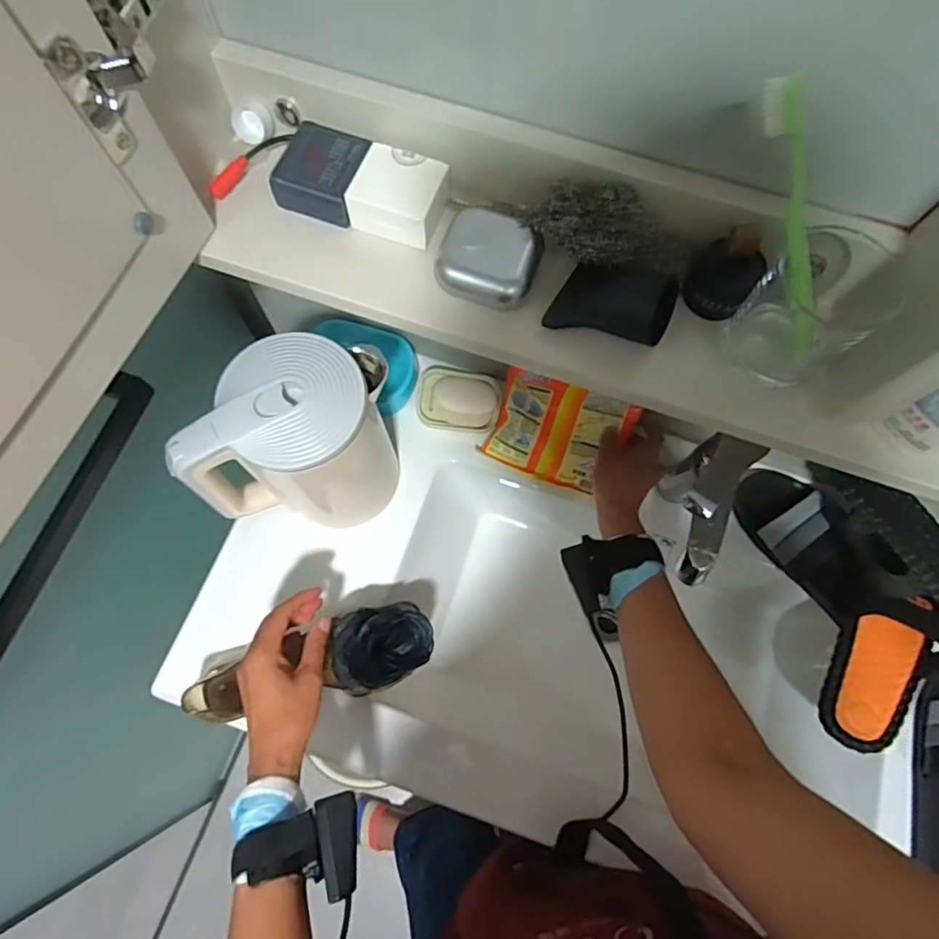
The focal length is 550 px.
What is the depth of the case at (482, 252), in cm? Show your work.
Opposite edges: (441, 241), (535, 274)
True span parallel to the image plane: about 7.1 cm
Apparent span = sqrt((535 - 441)^2 + (274 - 241)^2) = 100 px
Depth = focal length * true span / apparent span = 550 * 7.1 / 100 = 39.0 cm
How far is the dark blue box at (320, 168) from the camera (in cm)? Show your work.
Opposite edges: (332, 128), (304, 216)
True span parallel to the image plane: about 6.9 cm
Apparent span = sqrt((332 - 304)^2 + (216 - 128)^2) = 92 px
Depth = focal length * true span / apparent span = 550 * 6.9 / 92 = 41.2 cm
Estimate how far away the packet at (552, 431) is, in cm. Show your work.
Opposite edges: (506, 373), (641, 417)
True span parallel to the image plane: about 17.5 cm
Apparent span = sqrt((641 - 506)^2 + (417 - 373)^2) = 142 px
Depth = focal length * true span / apparent span = 550 * 17.5 / 142 = 67.8 cm
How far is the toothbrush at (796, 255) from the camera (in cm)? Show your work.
Opposite edges: (780, 77), (796, 358)
True span parallel to the image plane: about 16.2 cm
Apparent span = sqrt((796 - 780)^2 + (358 - 77)^2) = 281 px
Depth = focal length * true span / apparent span = 550 * 16.2 / 281 = 31.7 cm
